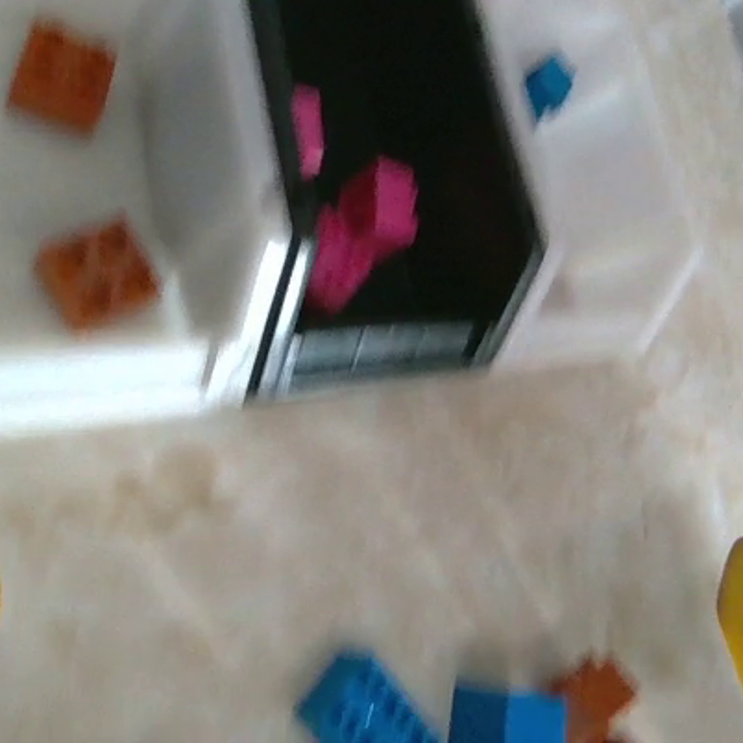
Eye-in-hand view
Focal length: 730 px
Input: Someone sees this photo reflected in a mirror. Which half, right or left, should they look at to find the blue brick near column 485, row 716?
Output: left
Input: After a horizontal mirror of the image, is the orange-brown lego brick near column 98, row 280 found to the left or right of the blue brick near column 485, row 716?
Output: right
Input: Starting a slow upward pan at the bottom of the picture, which would a viewer see before the other: the orange lego near column 65, row 69 or the orange-brown lego brick near column 98, row 280?
Output: the orange-brown lego brick
Input: If the orange lego near column 65, row 69 switched sides relative to the gripper, would it end up on the camera's left?
Output: no
